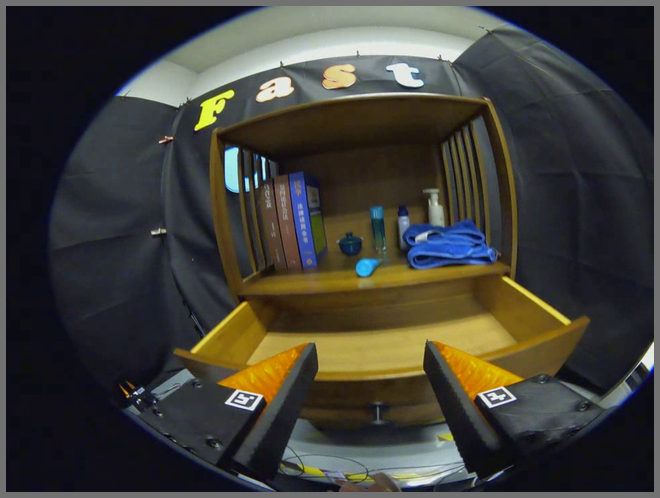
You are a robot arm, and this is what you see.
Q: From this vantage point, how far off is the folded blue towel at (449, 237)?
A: Roughly 38 centimetres.
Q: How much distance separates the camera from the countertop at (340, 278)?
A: It's roughly 42 centimetres from the lens.
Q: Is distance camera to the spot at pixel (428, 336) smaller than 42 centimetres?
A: Yes.
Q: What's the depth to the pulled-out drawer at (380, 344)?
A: I'd estimate 34 centimetres.
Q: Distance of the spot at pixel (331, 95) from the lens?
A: Roughly 97 centimetres from the viewpoint.
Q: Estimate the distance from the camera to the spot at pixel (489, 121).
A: I'd estimate 27 centimetres.
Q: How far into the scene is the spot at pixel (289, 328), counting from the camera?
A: It's about 44 centimetres away.
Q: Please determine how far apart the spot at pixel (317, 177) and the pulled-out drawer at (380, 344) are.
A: That's roughly 58 centimetres.
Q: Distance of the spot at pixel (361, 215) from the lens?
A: The spot at pixel (361, 215) sits about 68 centimetres away.
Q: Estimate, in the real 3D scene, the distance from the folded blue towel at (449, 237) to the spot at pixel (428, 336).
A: Roughly 22 centimetres in a straight line.
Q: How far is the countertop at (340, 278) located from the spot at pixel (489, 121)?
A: I get 47 centimetres.
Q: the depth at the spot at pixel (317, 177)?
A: I'd say 68 centimetres.
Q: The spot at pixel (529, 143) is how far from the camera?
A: It's roughly 55 centimetres from the lens.
